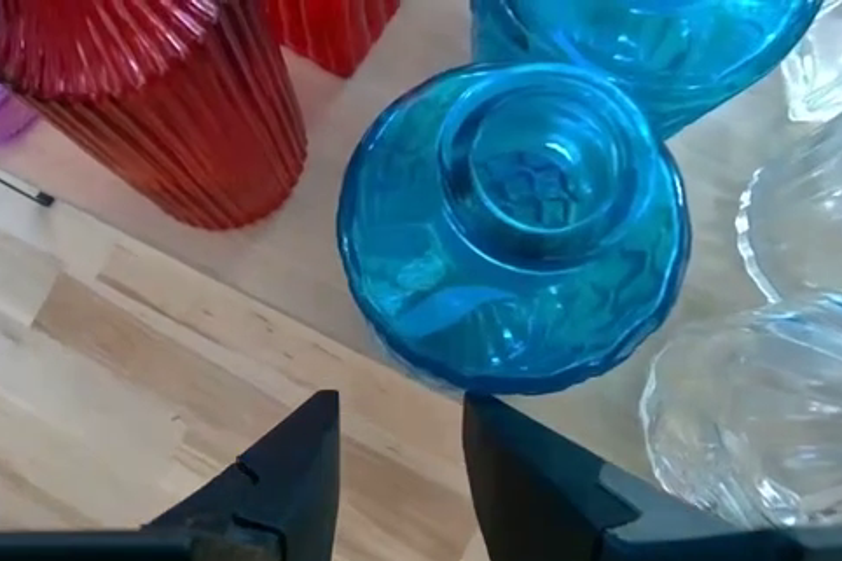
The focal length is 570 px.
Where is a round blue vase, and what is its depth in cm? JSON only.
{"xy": [512, 221], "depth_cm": 9.4}
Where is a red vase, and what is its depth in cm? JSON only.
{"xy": [151, 76], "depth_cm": 10.8}
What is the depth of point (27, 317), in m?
0.344
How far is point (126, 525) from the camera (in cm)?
32.2
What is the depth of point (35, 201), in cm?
35.5
